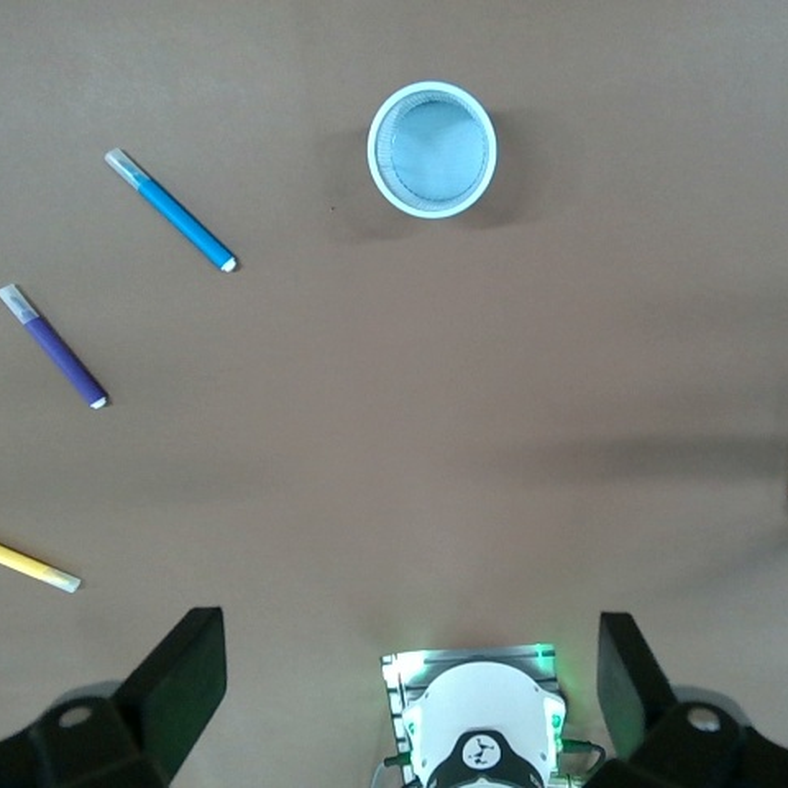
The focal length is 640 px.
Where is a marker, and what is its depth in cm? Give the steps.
Pixel: (173, 212)
Endpoints: (109, 151), (233, 268)
Apparent size = √((233 − 109)² + (268 − 151)²) = 170 px
Real size ≈ 13.8 cm
Distance = focal length × real size / apparent size = 640 × 13.8 / 170 = 52.0 cm
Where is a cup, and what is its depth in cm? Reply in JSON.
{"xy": [432, 151], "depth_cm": 52.9}
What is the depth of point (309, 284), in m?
0.573
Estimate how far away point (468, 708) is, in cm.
66.0
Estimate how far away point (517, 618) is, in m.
0.695
